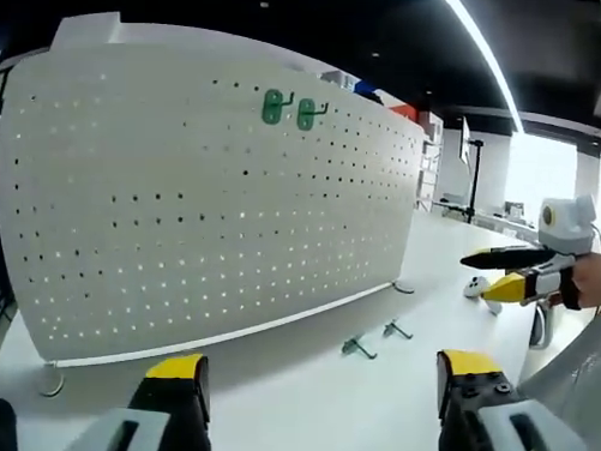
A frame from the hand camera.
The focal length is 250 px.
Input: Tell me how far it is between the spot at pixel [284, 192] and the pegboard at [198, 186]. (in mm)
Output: 115
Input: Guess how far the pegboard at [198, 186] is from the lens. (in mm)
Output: 265
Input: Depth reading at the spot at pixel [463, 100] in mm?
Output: 3562
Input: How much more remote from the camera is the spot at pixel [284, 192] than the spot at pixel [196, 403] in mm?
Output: 268
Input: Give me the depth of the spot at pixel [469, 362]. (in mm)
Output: 80
